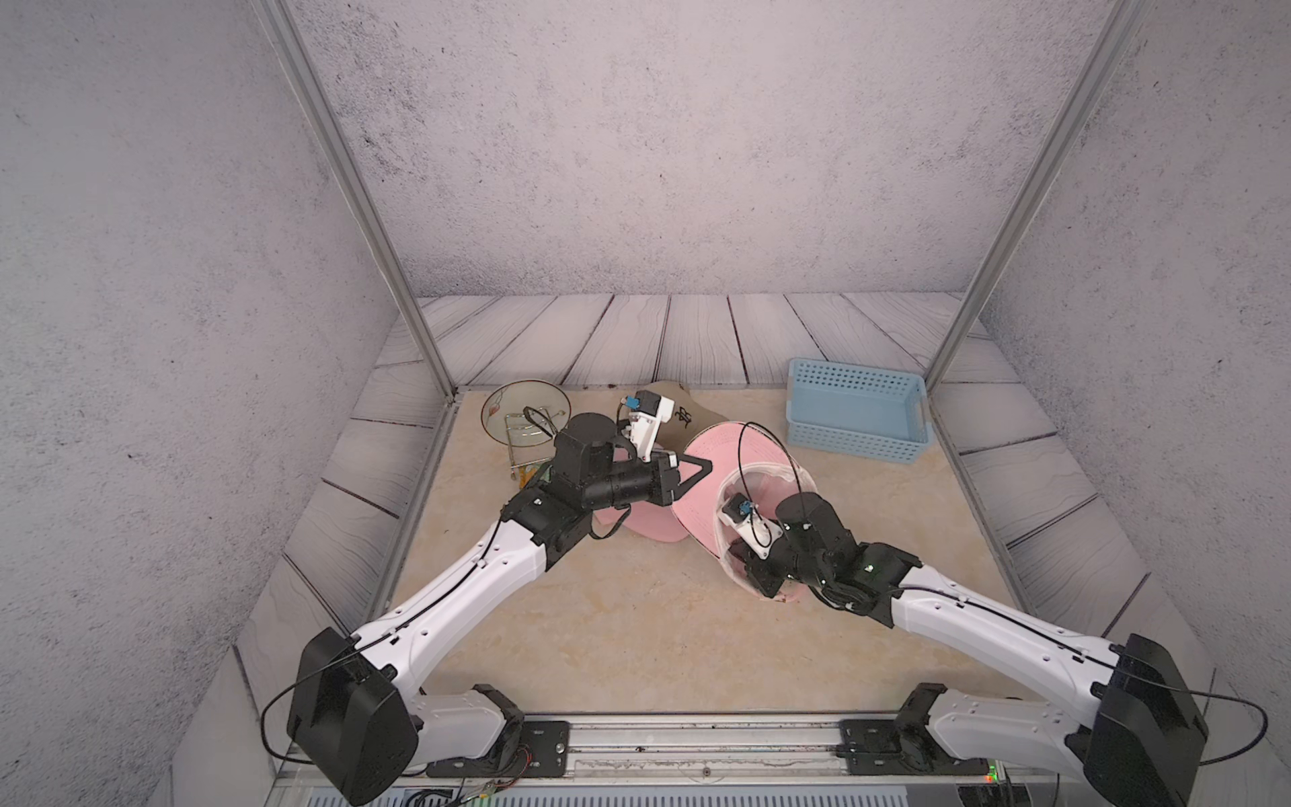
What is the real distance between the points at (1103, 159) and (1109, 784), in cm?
83.9
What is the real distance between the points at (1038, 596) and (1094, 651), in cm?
58.6
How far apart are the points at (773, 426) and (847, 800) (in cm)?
68.2
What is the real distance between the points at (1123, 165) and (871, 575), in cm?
72.2
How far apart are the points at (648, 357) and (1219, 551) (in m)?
0.97
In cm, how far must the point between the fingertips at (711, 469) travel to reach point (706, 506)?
5.2
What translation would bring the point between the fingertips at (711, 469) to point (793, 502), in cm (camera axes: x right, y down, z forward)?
9.7, 3.6, -6.5
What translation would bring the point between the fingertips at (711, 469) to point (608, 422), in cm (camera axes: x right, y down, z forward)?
-13.2, -6.4, -11.3
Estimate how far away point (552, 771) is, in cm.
72.5
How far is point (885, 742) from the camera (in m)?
0.74
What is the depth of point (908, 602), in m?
0.53
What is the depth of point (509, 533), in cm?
53.1
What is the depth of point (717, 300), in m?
1.08
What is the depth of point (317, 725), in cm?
42.9
